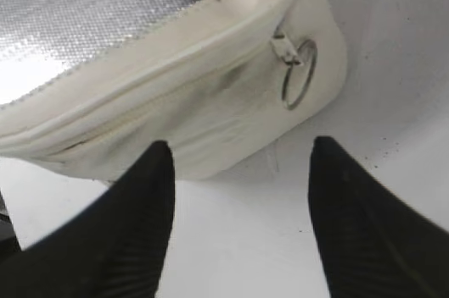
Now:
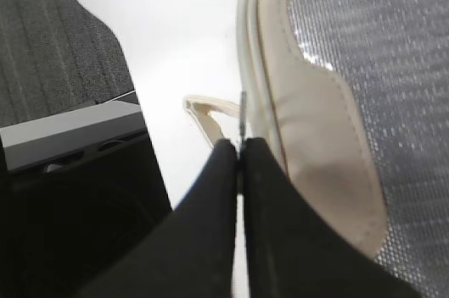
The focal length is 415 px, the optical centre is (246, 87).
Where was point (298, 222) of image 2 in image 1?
on the gripper
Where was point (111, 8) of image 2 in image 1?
out of view
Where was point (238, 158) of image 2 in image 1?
on the gripper
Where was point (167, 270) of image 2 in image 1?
on the gripper
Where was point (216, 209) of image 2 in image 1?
on the gripper
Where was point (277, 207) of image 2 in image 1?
on the gripper
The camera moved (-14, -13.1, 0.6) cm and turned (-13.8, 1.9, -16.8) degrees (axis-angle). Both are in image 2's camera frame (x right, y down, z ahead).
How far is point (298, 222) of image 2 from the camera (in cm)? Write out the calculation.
Match in image 1: it moves with the camera, so can't triangulate
Estimated depth ≈ 7.8 cm
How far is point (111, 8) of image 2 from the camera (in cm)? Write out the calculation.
Match in image 1: out of view, so can't triangulate
Estimated depth ≈ 31.4 cm
